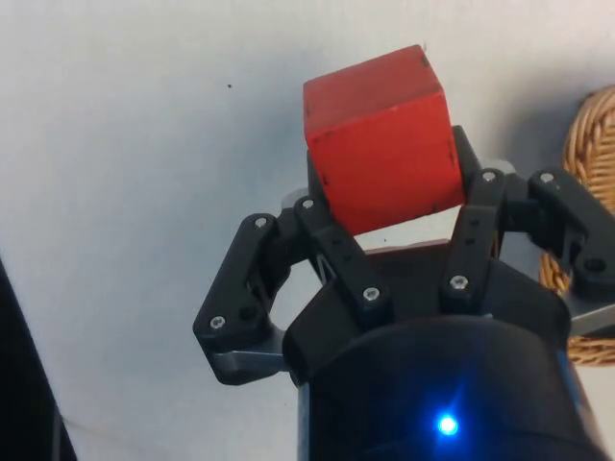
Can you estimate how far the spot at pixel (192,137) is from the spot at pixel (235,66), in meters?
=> approx 0.054 meters
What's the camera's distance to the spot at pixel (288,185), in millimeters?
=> 383 millimeters, roughly.
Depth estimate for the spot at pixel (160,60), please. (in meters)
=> Around 0.341 meters.
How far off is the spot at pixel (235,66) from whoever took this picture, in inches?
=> About 13.4 inches.
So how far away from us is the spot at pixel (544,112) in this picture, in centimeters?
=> The camera is 34.9 centimeters from the spot at pixel (544,112).
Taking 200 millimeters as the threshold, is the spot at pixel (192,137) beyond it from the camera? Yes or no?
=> Yes.
